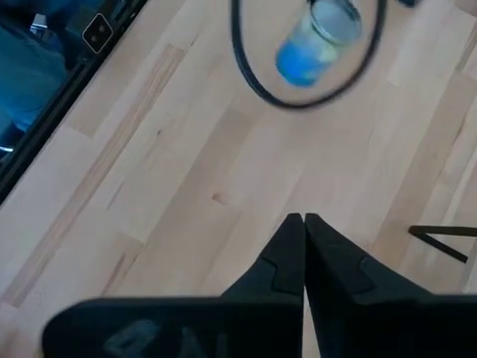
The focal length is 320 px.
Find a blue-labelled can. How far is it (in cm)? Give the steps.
Location: (327, 30)
Edge pixels: (299, 22), (337, 59)
Span in pixels = √((337 - 299)² + (59 - 22)²) = 53 px
Actual span ≈ 6.2 cm
Depth = focal length × actual span / span in pixels = 320 × 6.2 / 53 = 37.4 cm
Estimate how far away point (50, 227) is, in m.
0.426
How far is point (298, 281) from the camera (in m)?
0.063
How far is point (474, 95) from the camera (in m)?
0.523
